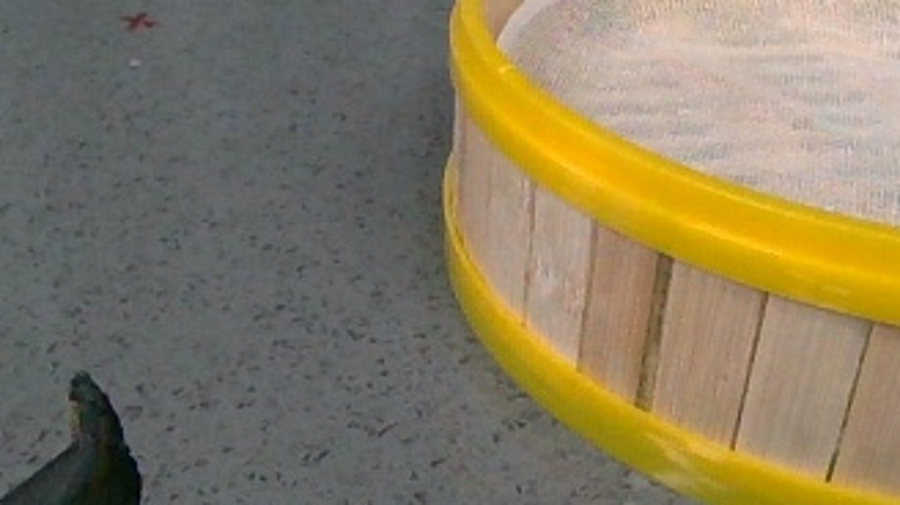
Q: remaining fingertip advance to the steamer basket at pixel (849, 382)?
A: 7.2 centimetres
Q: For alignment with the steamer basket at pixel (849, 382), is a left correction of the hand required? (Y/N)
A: N
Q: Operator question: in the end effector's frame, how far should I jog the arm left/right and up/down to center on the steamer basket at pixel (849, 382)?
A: right by 5.4 centimetres; down by 4.6 centimetres
